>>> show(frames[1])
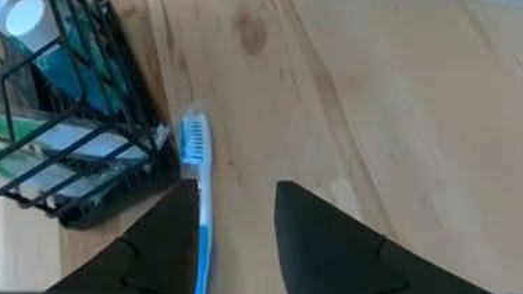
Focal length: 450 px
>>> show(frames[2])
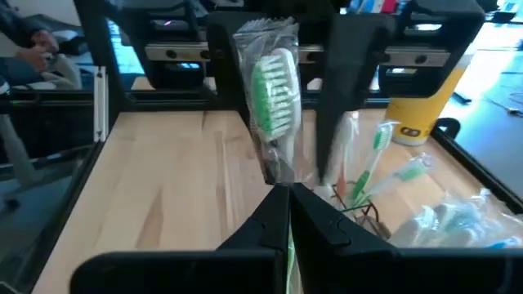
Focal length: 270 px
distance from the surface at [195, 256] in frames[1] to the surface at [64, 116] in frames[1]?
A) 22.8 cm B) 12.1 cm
B)
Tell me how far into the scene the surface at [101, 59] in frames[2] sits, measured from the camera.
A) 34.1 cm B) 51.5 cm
B)
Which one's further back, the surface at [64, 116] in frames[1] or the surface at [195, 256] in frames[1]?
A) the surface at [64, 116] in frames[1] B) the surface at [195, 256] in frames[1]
A)
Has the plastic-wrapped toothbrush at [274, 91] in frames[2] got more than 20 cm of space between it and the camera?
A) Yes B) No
B)
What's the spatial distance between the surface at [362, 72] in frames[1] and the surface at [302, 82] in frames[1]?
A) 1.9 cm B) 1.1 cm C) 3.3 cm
C)
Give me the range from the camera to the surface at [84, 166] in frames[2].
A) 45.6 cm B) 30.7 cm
A)
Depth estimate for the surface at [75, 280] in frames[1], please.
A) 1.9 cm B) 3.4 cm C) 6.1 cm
C)
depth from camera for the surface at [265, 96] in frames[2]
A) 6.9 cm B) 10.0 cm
B)
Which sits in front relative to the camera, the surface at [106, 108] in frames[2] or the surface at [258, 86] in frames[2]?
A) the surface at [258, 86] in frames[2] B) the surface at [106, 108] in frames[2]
A)
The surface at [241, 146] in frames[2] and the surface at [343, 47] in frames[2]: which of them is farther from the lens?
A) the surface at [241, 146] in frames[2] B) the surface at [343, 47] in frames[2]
A)
